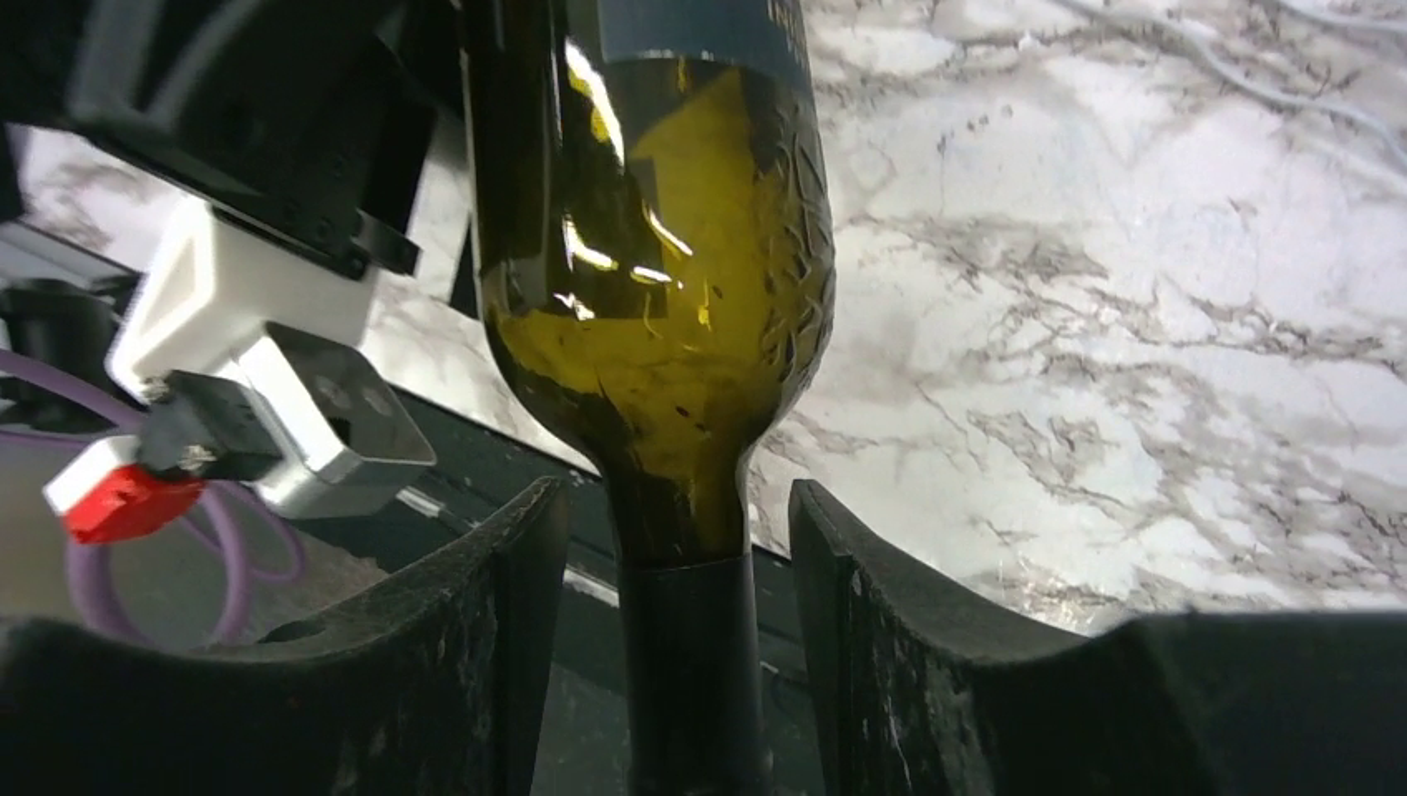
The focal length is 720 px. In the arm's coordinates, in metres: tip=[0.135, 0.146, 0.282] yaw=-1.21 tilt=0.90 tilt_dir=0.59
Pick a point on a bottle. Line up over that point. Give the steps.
Bottle: pixel (657, 252)
Where the gripper would land: (682, 493)
Gap right in the picture ~ 0.008 m (measured parallel to the ground, though from here the point appears left of the landing spot)
Gap up in the picture ~ 0.043 m
Picture right, in the arm's axes = (cos(yaw), sin(yaw)) = (cos(-1.21), sin(-1.21)) = (0.353, -0.936)
Picture up, in the arm's axes = (-sin(yaw), cos(yaw)) = (0.936, 0.353)
Move = gap right * picture right + gap up * picture up = 0.008 * (0.353, -0.936) + 0.043 * (0.936, 0.353) = (0.043, 0.008) m
Goal = tip + move = (0.135, 0.146) + (0.043, 0.008) = (0.178, 0.154) m
Length of the move = sqrt(0.043**2 + 0.008**2) = 0.044 m
Lined up before the move (within 0.02 m)? 0.044 >= 0.02, so no
